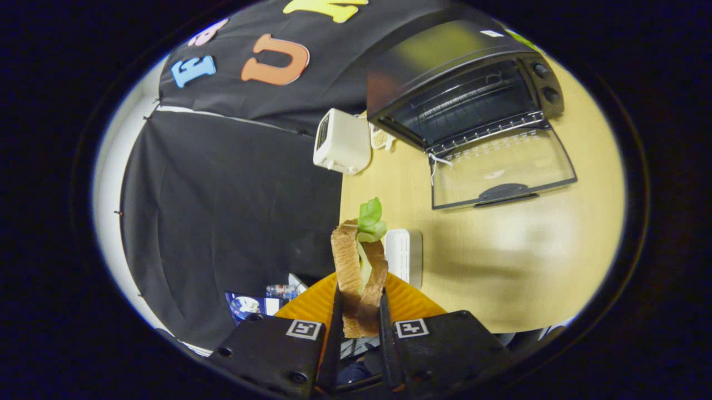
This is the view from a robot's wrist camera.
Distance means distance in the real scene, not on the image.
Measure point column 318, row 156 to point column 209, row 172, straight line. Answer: 68.6 cm
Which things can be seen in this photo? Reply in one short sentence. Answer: A toaster oven, a white appliance, colourful letters, a table, a black cloth and a gripper holding a brown and green item are in view.
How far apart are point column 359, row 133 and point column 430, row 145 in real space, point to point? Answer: 26.8 cm
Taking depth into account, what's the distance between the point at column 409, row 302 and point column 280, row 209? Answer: 93.9 cm
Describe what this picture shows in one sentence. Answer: A fisheye view shows a gripper holding a brown item with something leafy and green, beside a wooden table with an open toaster oven and a black cloth with colourful letters.
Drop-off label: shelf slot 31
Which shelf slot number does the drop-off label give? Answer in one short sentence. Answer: The label gives shelf slot 31.
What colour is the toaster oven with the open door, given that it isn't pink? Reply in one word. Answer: Black
